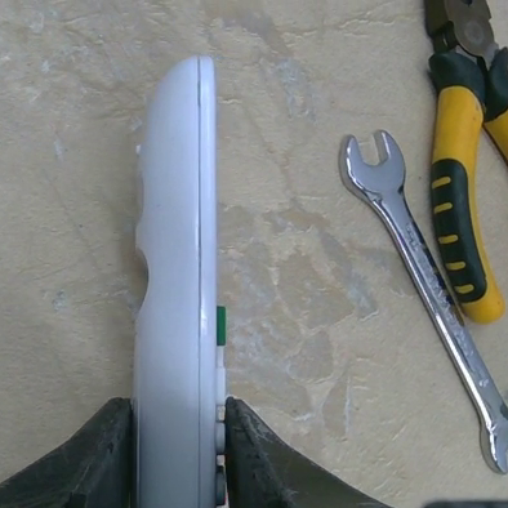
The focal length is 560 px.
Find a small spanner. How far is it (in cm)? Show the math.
Location: (374, 181)
Opposite edges: (371, 165), (507, 455)
Size in pixels = √((507 − 371)² + (455 − 165)²) = 320 px
True size ≈ 11.7 cm
Distance = focal length × true size / size in pixels = 560 × 11.7 / 320 = 20.5 cm
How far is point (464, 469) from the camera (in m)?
0.202
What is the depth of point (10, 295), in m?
0.158
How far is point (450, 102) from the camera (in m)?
0.198
